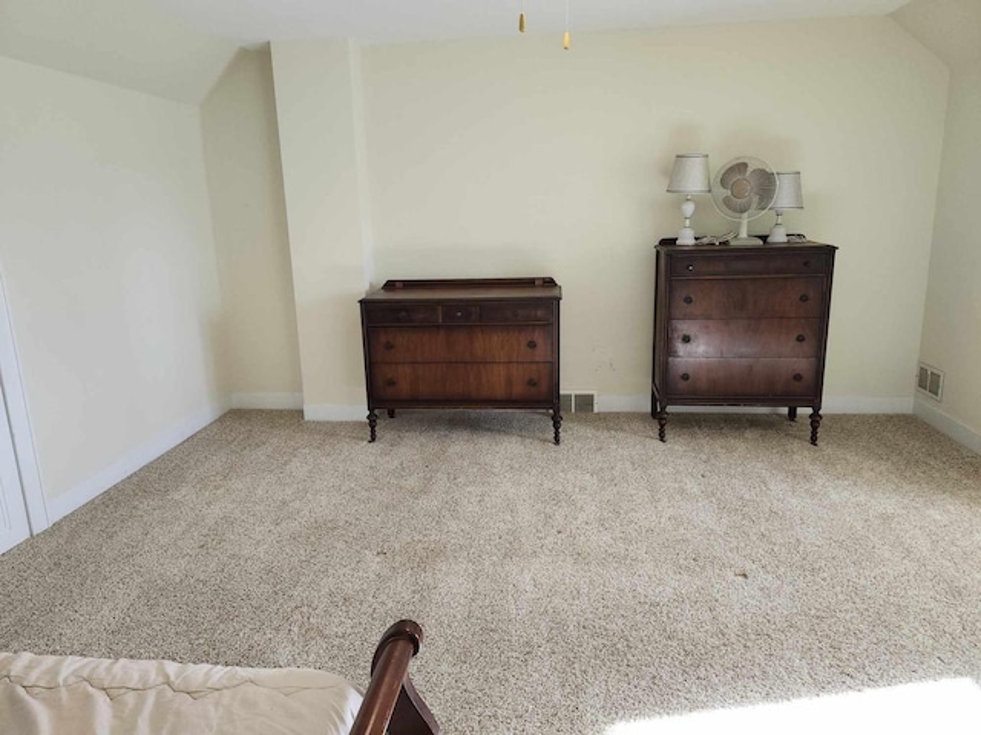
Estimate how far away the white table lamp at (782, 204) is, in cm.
339.8
